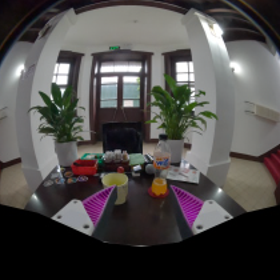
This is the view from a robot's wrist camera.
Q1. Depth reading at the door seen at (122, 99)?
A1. 3.6 m

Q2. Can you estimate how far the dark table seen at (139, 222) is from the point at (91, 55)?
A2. 4.2 m

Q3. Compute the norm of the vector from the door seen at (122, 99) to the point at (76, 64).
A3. 2.0 m

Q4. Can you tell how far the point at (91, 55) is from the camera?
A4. 2.7 m

